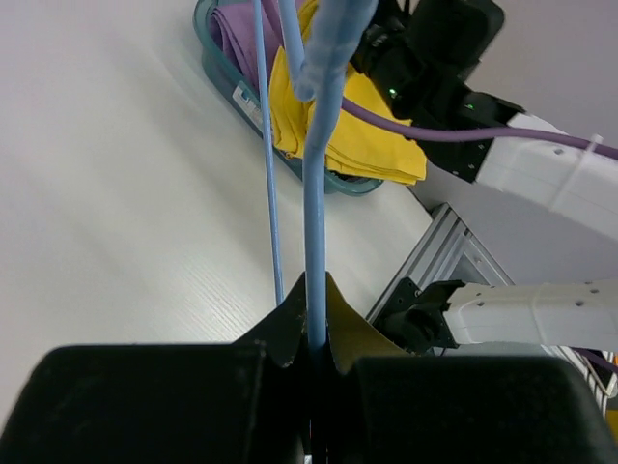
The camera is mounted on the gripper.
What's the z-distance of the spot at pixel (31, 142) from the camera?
About 42.9 centimeters.
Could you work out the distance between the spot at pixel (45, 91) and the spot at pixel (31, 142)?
About 7.3 centimeters.
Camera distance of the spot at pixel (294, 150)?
About 52.7 centimeters.
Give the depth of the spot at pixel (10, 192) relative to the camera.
About 40.4 centimeters.
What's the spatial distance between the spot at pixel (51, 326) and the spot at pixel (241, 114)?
About 37.2 centimeters.
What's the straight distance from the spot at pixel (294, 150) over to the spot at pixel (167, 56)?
About 24.0 centimeters.
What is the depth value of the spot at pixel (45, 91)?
About 45.4 centimeters.
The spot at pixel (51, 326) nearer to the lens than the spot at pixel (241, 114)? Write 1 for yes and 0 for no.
1
